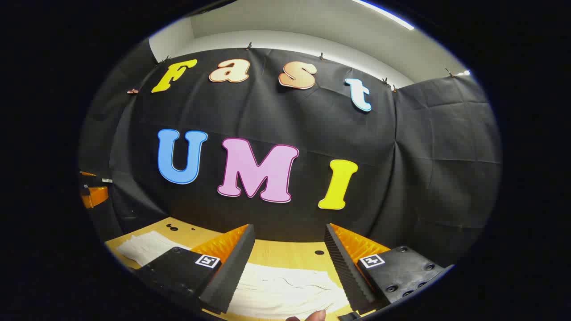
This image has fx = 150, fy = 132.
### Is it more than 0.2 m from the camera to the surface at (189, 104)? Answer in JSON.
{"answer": true}

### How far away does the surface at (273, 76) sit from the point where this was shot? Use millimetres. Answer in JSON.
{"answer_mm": 633}

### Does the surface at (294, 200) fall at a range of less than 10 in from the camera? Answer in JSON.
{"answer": false}

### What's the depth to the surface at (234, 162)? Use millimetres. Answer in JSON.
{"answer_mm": 633}

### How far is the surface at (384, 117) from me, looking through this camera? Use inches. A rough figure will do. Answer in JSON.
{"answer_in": 29}

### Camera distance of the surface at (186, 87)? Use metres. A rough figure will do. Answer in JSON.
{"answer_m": 0.55}

